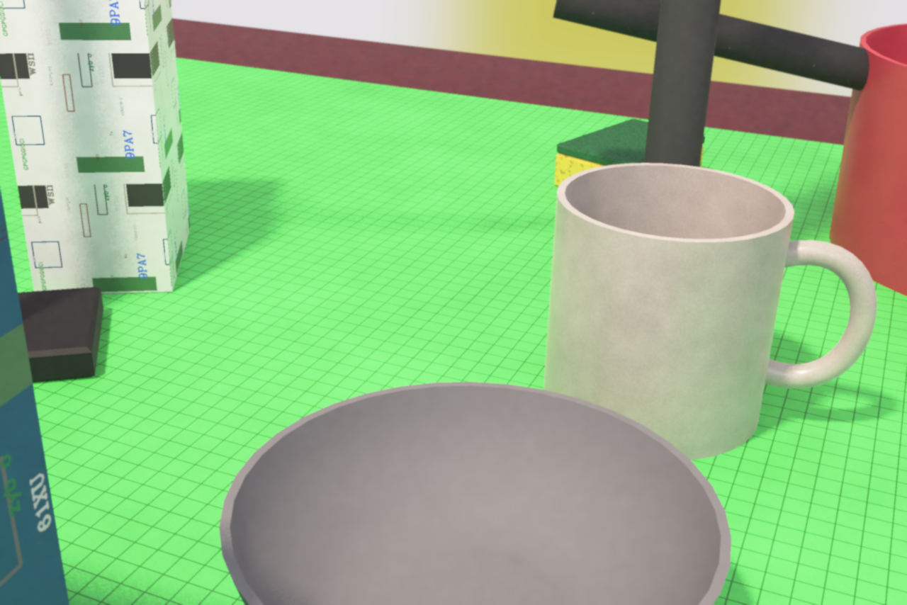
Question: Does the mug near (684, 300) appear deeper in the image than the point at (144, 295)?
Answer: no

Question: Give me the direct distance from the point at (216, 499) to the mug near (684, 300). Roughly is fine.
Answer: The distance is about 0.18 meters.

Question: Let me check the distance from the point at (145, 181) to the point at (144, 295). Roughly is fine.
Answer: Around 0.06 meters, point to point.

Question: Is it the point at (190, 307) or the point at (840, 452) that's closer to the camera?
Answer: It's the point at (840, 452).

